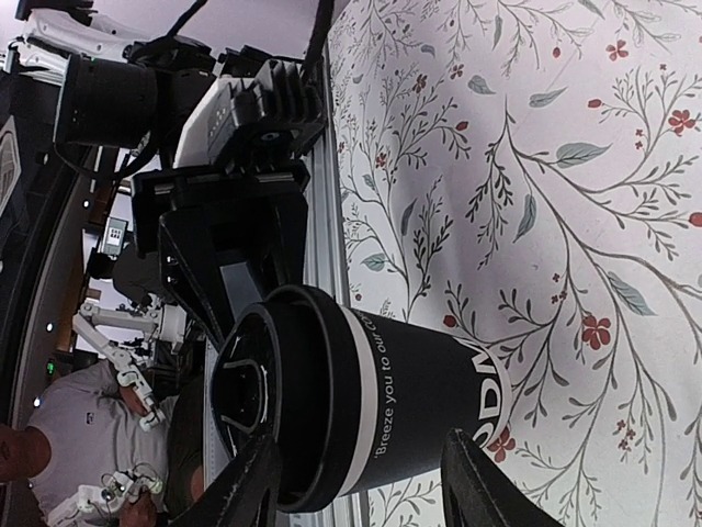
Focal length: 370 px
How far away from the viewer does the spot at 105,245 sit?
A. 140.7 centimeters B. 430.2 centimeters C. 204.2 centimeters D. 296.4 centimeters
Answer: D
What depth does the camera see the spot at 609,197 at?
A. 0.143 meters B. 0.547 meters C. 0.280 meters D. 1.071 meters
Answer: A
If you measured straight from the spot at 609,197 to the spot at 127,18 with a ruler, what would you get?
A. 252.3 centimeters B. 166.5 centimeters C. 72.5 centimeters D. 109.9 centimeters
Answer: C
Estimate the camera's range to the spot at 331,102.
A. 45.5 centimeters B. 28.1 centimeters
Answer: A
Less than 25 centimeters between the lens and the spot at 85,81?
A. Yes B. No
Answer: A
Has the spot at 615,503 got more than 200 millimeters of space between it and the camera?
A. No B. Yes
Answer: A
